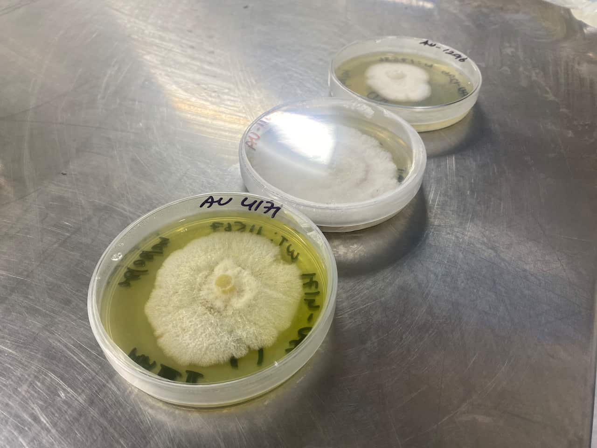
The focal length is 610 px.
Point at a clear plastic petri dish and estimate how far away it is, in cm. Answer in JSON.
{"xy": [213, 298], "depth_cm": 22.1}
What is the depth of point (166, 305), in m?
0.221
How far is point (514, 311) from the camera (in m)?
0.233
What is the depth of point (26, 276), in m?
0.243
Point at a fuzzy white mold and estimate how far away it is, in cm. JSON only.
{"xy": [223, 298], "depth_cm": 22.0}
